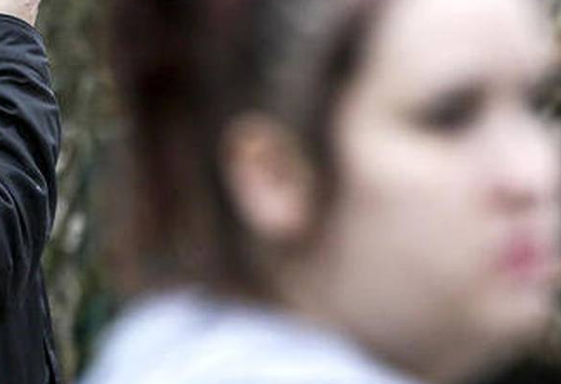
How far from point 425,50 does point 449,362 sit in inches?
9.6

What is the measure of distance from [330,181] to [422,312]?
0.39 ft

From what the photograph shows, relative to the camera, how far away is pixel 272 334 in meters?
3.16

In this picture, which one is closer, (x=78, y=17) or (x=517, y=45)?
(x=517, y=45)

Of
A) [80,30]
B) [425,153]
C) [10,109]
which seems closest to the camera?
[425,153]

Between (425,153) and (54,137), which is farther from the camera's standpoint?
(54,137)

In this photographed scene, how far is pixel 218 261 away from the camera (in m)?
3.22

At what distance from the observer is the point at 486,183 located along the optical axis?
3.05 m

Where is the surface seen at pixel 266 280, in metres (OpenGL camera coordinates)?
(-0.01, -0.06, -3.19)

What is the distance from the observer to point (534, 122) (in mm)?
3144

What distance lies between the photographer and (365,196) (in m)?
3.05

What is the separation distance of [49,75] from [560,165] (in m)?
4.40

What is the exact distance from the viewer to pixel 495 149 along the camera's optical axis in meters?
3.06

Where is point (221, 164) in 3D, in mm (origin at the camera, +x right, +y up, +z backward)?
(-42, 19, -3178)

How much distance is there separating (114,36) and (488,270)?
41 cm

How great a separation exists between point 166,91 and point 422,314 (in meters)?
0.29

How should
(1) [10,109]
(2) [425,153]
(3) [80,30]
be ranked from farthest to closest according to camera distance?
(3) [80,30], (1) [10,109], (2) [425,153]

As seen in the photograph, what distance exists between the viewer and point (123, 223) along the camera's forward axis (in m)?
3.37

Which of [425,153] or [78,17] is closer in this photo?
[425,153]

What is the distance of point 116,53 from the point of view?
3.34 meters

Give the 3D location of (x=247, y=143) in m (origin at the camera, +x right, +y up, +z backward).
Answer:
(-0.02, 0.03, -3.14)

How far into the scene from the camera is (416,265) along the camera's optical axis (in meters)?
3.06

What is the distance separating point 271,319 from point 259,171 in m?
0.12
